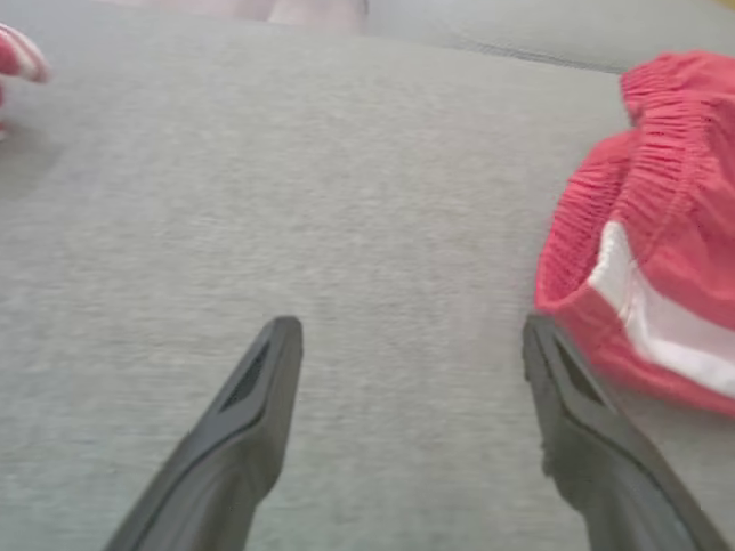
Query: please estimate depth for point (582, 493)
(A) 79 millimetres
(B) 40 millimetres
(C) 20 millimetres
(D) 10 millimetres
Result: A
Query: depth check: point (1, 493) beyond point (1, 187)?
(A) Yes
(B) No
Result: B
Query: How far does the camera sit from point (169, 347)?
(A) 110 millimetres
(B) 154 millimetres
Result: B
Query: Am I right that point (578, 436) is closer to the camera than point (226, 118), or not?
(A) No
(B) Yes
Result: B
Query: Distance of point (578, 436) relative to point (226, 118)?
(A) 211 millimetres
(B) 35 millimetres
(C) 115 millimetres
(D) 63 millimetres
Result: A
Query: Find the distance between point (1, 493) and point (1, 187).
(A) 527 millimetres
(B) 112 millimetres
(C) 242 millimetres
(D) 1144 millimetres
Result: B
